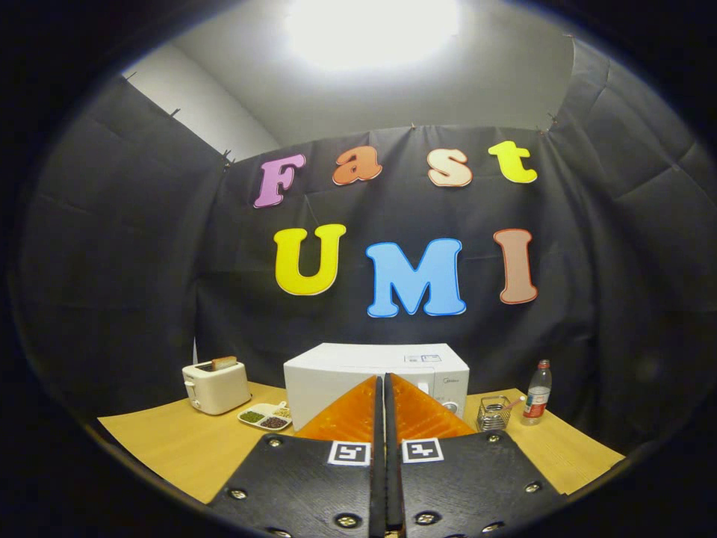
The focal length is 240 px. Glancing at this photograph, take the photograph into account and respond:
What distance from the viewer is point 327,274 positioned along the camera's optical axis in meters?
0.912

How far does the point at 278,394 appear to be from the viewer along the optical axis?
0.761 metres

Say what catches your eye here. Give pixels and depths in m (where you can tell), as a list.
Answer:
- toaster [215, 386]: 0.533 m
- desk [179, 441]
- plastic bottle [537, 393]: 0.392 m
- wire basket [493, 412]
- microwave [343, 370]: 0.463 m

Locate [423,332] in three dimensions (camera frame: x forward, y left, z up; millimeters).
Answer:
(775, -217, -246)

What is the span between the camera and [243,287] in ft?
3.204

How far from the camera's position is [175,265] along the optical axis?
0.921 meters

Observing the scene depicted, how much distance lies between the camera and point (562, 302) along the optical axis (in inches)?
24.91

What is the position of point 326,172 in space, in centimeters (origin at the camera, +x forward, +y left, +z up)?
(106.8, 16.0, 52.3)

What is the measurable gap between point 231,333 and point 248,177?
0.934 m

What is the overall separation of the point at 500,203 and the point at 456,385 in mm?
780

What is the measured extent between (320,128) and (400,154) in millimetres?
1949

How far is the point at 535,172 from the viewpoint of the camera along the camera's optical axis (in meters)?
0.791

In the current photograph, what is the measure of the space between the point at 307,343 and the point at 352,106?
252.8 centimetres

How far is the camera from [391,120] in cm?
214.8

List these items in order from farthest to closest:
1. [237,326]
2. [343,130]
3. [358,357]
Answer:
1. [343,130]
2. [237,326]
3. [358,357]

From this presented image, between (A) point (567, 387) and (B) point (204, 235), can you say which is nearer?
(A) point (567, 387)

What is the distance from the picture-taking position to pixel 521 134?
0.863m

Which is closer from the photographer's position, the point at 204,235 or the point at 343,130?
the point at 204,235
